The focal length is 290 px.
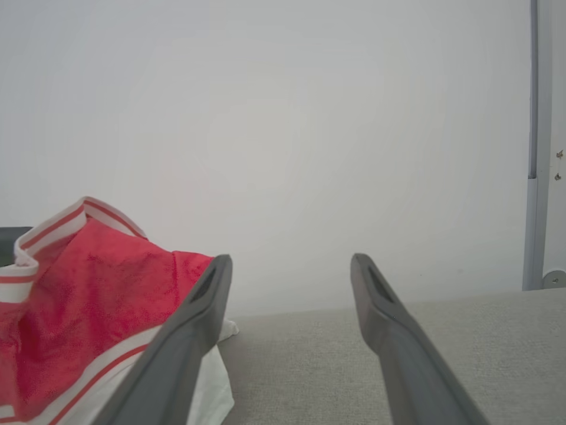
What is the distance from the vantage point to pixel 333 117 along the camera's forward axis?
0.43m

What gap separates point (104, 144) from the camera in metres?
0.47

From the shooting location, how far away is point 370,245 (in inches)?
18.95

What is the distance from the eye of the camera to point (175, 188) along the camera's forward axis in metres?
0.48

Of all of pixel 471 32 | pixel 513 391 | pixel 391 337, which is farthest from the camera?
pixel 471 32

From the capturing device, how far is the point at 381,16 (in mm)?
385

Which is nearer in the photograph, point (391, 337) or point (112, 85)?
point (391, 337)

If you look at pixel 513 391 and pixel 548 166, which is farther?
pixel 548 166

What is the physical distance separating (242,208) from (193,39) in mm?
257

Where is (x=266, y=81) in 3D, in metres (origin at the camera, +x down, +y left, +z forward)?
(-0.189, 0.025, 0.420)

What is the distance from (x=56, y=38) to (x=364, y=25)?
0.45m

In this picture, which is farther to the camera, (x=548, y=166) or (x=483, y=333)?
(x=548, y=166)

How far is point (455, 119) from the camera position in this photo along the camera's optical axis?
41.4cm

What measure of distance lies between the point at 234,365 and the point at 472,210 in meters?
0.41

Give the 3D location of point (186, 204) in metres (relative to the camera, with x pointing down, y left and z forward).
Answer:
(-0.013, 0.161, 0.486)

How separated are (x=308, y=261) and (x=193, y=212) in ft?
0.69

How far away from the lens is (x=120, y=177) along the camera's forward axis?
1.576 feet

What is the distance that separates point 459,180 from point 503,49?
18.4 centimetres

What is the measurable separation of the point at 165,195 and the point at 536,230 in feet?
1.98

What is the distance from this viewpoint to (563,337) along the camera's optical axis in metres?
0.25

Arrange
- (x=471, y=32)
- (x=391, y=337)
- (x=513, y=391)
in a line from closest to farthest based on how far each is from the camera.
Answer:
(x=391, y=337)
(x=513, y=391)
(x=471, y=32)

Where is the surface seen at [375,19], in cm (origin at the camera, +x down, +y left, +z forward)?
(-26.0, -12.4, 38.7)

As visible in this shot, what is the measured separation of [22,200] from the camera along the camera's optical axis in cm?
50.9
